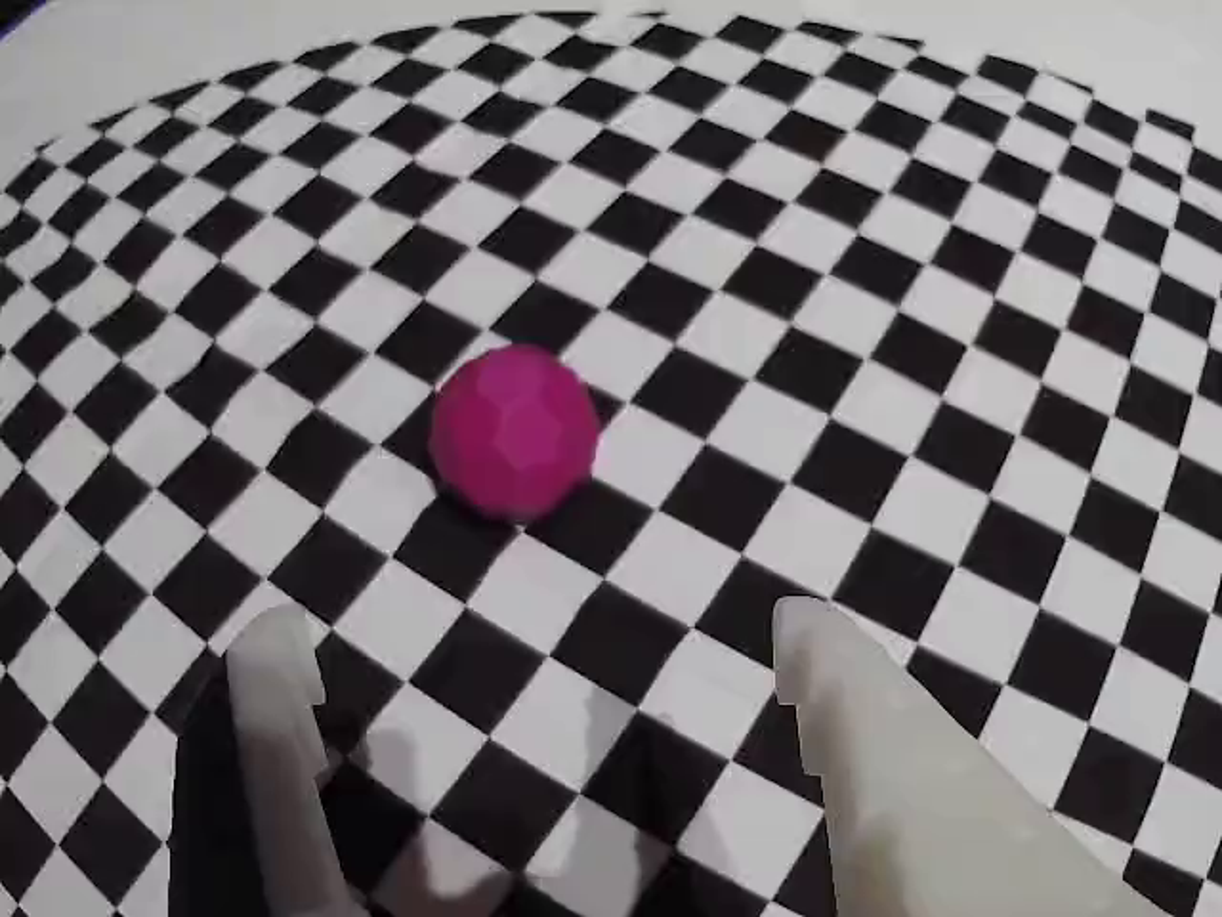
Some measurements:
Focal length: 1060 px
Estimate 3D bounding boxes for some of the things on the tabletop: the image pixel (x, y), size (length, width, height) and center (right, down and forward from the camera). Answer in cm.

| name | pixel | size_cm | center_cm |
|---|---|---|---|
| magenta ball | [514, 428] | [3.1, 2.8, 3.2] | [-1.9, 0.0, 20.8] |

